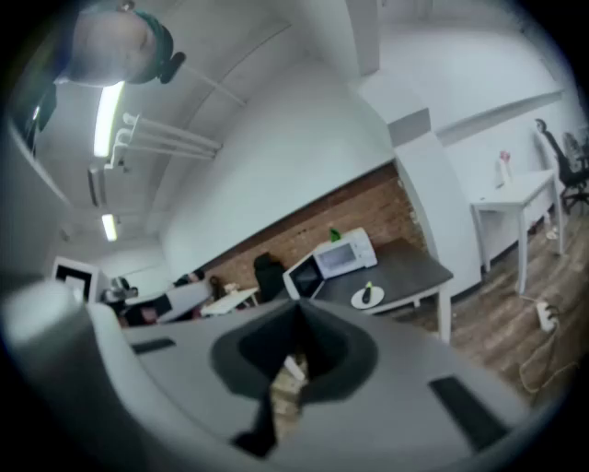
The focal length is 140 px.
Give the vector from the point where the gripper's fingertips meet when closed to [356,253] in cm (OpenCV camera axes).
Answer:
(42.4, 9.1, 82.1)

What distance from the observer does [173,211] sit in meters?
2.580

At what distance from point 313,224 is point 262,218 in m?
0.569

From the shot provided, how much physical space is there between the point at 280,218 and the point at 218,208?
1050 mm

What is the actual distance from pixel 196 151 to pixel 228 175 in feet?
2.306

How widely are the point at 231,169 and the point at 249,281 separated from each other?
1.609 metres

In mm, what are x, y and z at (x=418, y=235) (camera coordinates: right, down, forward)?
(1104, 26, 1029)

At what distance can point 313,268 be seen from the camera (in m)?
1.008

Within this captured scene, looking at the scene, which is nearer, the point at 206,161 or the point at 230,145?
the point at 230,145

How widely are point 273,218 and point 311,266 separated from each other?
0.718 metres

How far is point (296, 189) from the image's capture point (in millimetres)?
1308

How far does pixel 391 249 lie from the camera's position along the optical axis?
972 millimetres

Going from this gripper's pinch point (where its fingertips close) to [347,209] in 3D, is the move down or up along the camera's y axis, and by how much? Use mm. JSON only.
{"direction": "up", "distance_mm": 273}

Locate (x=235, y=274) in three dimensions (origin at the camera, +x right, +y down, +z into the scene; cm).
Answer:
(-100.7, 66.8, 205.8)

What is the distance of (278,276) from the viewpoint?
1551mm

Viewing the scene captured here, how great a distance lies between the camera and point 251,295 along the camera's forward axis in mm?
1707

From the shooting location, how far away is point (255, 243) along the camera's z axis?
1791mm

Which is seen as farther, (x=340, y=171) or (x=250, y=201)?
(x=250, y=201)

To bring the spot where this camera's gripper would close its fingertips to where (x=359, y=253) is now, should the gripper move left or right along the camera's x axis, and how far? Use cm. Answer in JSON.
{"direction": "right", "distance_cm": 44.0}

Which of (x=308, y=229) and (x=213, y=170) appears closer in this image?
(x=308, y=229)

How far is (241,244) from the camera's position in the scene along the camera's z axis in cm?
190.1

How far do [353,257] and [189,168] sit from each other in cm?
307.3

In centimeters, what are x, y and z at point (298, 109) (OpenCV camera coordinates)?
(0.9, -129.2, 116.2)

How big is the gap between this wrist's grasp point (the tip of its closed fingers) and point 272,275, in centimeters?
156.5

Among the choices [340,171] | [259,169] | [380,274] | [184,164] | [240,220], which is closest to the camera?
[380,274]

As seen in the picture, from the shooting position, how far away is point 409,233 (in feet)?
3.495

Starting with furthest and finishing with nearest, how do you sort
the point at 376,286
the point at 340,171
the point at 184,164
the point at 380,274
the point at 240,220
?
the point at 184,164, the point at 240,220, the point at 340,171, the point at 380,274, the point at 376,286
